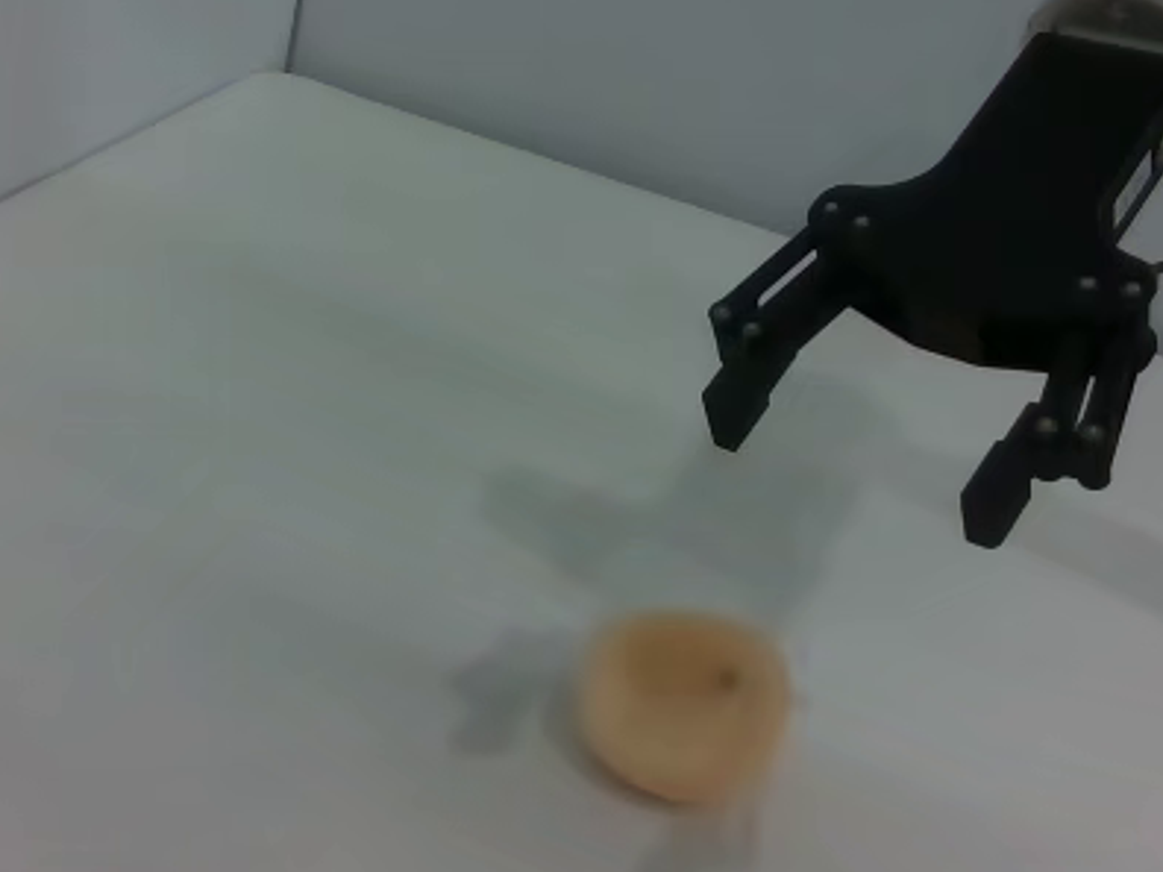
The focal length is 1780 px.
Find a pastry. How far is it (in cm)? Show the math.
Position in the image: (685, 700)
Endpoints: (576, 671), (779, 738)
Span in the image = sqrt((779 - 576)**2 + (738 - 671)**2) = 214 px
True span ~ 6.5 cm
Depth = focal length * true span / span in the image = 1780 * 6.5 / 214 = 54.1 cm
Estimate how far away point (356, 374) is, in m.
0.720
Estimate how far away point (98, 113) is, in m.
0.829
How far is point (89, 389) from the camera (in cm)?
66.1
